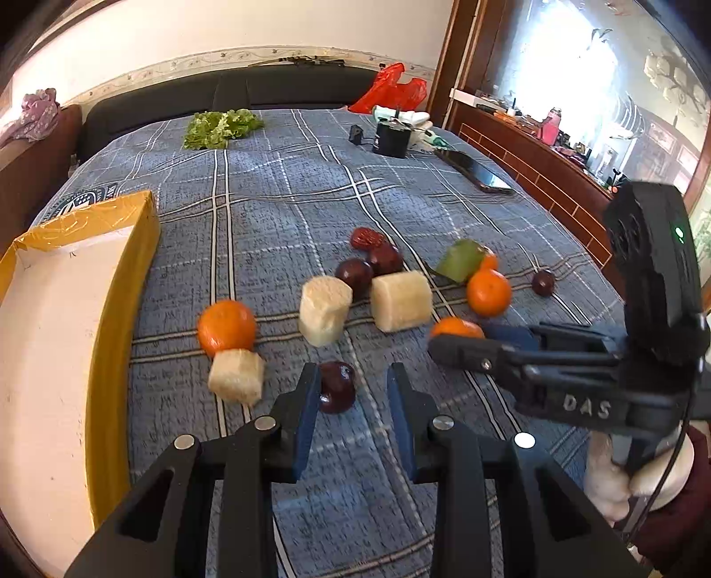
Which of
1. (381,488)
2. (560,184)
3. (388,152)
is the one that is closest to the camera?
(381,488)

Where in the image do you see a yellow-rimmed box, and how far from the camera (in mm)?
(120, 303), 119 mm

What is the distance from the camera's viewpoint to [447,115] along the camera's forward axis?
1.221 metres

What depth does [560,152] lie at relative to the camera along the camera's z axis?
0.723m

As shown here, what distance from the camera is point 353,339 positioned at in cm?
16.9

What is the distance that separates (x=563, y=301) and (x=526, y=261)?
0.060m

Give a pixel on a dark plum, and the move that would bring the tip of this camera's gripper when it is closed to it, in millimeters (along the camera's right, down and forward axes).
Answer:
(338,387), offset (-7, 9, -2)

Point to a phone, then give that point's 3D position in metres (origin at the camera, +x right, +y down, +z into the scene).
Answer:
(478, 171), at (0.213, -0.217, 0.397)

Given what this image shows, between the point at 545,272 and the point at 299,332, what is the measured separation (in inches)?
9.47

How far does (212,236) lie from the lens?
20.9 cm

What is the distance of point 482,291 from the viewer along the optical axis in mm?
186

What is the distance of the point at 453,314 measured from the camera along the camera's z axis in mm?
197

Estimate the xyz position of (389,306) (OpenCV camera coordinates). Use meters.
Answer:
(0.021, 0.004, 0.157)

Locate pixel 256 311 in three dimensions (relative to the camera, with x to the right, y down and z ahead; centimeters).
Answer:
(-6.4, 0.8, 17.0)

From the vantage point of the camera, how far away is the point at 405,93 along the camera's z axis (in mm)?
905

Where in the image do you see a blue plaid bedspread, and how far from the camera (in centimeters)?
(276, 196), 26.2 centimeters

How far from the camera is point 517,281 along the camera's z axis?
24.1 cm

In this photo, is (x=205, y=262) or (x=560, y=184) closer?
(x=205, y=262)

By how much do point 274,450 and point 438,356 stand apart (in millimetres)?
104

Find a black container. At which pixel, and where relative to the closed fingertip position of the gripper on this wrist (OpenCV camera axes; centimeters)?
(391,139), offset (5.8, -28.0, 23.6)

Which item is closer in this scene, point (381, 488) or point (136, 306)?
point (381, 488)

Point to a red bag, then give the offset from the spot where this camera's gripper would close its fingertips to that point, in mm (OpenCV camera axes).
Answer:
[391,91], offset (157, -899, 763)

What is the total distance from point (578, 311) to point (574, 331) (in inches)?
5.22
